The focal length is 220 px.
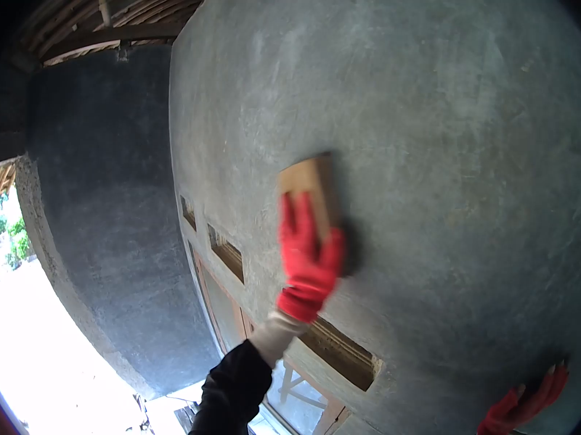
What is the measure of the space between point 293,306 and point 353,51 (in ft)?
1.19

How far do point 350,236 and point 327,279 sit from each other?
0.241 feet

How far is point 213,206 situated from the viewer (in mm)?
758

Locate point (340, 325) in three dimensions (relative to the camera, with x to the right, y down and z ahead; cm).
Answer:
(9.3, 20.3, 37.7)

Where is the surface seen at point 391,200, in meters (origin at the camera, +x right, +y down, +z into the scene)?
(0.123, -0.022, 0.253)

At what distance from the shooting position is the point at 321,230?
11.84 inches

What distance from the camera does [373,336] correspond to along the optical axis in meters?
0.32

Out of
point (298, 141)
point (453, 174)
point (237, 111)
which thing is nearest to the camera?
point (453, 174)

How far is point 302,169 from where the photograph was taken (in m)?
0.30

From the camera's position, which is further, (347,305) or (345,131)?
(347,305)

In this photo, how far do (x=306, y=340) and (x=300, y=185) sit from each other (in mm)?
417

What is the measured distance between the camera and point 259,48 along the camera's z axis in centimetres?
37.0

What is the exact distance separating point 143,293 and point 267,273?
1.36 m

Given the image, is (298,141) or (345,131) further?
(298,141)

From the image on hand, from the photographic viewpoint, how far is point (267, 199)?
472 millimetres

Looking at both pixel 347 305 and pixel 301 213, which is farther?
pixel 347 305

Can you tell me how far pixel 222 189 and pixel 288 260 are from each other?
0.42 m

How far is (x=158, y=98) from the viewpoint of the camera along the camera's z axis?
104.8 centimetres

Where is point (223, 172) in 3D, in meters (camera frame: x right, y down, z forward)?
(-0.197, -0.134, 0.626)

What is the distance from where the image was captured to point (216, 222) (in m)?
0.76

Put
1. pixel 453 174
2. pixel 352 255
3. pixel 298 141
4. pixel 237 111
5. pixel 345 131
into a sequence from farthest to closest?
pixel 237 111, pixel 298 141, pixel 352 255, pixel 345 131, pixel 453 174

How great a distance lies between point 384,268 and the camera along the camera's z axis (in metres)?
0.28

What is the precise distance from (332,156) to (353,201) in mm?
71
